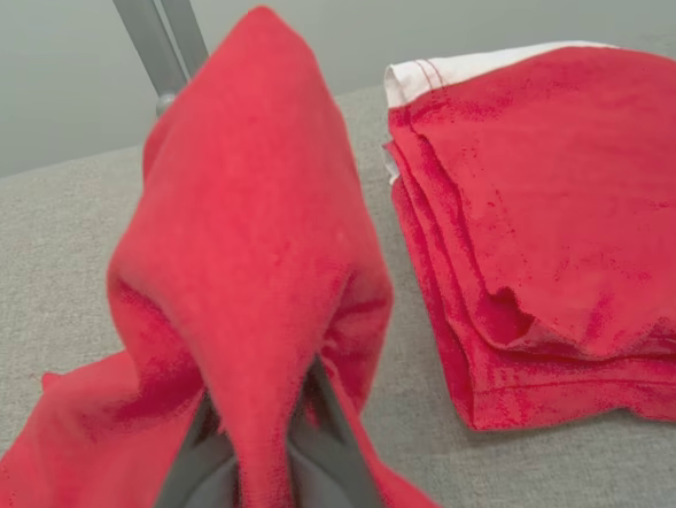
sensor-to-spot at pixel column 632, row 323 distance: 199 millimeters
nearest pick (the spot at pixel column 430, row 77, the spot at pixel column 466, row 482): The spot at pixel column 466, row 482
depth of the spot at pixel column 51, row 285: 304 millimeters
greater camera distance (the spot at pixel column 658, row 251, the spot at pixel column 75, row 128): The spot at pixel column 75, row 128
